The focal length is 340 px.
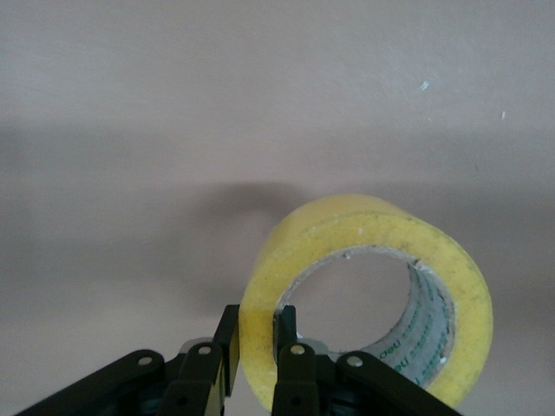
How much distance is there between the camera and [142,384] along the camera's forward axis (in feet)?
0.339

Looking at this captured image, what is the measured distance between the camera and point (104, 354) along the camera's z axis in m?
0.293

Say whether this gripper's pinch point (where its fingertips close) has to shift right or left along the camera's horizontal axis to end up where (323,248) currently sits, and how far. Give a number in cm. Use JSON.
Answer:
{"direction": "right", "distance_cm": 2.8}

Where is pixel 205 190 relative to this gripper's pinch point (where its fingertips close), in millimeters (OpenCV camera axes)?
(-48, -79, 99)

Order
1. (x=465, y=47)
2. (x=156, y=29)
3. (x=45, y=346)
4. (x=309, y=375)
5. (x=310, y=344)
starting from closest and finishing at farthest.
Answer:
(x=309, y=375) → (x=310, y=344) → (x=156, y=29) → (x=465, y=47) → (x=45, y=346)

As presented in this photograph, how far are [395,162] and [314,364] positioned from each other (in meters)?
0.207

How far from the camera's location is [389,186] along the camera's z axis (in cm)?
28.3

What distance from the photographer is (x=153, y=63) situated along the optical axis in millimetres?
234

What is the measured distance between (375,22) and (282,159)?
121mm

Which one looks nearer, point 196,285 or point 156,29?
point 156,29

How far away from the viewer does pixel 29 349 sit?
0.283 m

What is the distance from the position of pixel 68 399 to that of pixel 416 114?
10.83 inches

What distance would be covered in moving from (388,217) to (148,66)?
0.198m

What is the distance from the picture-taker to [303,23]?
239mm

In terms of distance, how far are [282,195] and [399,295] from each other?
0.140 meters

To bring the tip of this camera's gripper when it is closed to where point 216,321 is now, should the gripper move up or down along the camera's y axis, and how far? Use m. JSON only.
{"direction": "down", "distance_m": 0.036}

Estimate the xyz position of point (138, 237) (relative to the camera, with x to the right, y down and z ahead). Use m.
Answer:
(-0.113, 0.021, 0.268)

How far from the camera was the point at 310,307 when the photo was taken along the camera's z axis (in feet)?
0.966

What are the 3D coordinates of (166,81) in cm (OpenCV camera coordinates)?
(-8.1, -9.3, 23.8)

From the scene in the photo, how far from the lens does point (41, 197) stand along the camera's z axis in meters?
0.250

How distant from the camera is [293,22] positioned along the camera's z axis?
0.780 feet

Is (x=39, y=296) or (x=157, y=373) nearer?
(x=157, y=373)

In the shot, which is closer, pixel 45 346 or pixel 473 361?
pixel 473 361

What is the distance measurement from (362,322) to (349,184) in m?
0.128

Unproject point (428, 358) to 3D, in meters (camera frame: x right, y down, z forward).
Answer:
(0.068, 0.067, 0.153)

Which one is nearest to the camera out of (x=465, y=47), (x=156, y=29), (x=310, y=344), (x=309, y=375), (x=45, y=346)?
(x=309, y=375)

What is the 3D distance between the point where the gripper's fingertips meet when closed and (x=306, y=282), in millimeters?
127
